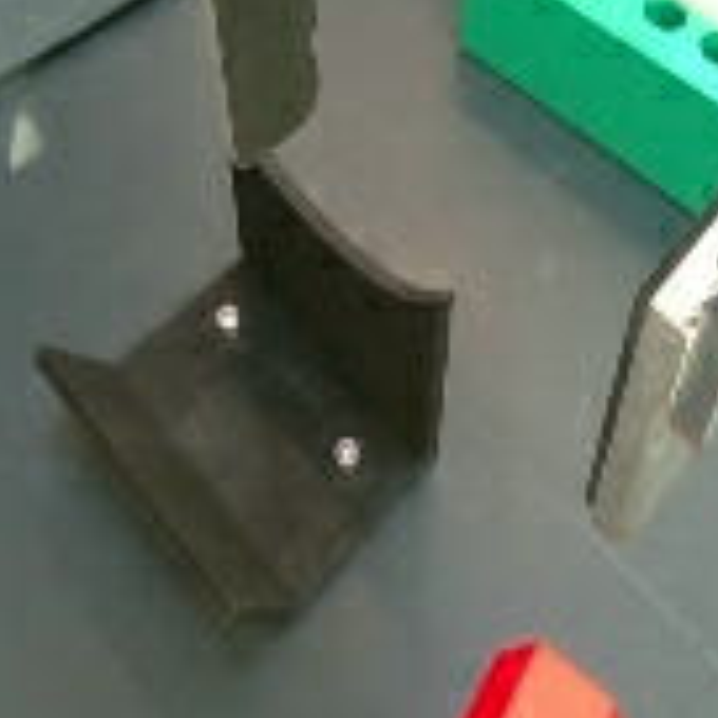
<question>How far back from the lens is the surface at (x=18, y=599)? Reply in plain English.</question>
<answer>In this image, the depth of the surface at (x=18, y=599) is roughly 31.0 centimeters.</answer>
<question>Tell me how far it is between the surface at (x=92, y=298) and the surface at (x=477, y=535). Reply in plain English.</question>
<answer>The distance of the surface at (x=92, y=298) from the surface at (x=477, y=535) is about 19.5 centimeters.</answer>
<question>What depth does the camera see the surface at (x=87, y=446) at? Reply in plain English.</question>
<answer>The surface at (x=87, y=446) lies at roughly 34.5 centimeters from the camera.</answer>
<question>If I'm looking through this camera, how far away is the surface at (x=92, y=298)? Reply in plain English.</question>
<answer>The distance from the camera to the surface at (x=92, y=298) is 38.5 centimeters.</answer>
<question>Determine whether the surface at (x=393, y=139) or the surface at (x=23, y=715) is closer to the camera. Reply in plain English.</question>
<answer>When the surface at (x=393, y=139) and the surface at (x=23, y=715) are compared by distance to the camera, the closer is the surface at (x=23, y=715).</answer>
